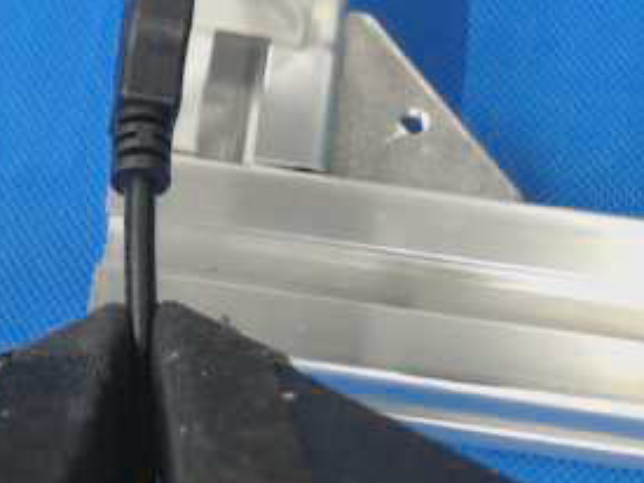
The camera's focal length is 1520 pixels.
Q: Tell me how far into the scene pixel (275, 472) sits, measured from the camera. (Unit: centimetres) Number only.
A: 10.1
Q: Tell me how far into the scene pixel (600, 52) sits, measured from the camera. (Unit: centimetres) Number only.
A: 26.4
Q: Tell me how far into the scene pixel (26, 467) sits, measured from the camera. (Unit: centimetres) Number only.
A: 10.0
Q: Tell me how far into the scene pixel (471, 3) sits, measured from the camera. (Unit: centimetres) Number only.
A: 26.5
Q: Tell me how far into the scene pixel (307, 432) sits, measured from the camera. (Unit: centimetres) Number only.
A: 10.8
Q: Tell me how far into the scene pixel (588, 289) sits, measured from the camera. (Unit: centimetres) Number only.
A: 22.0
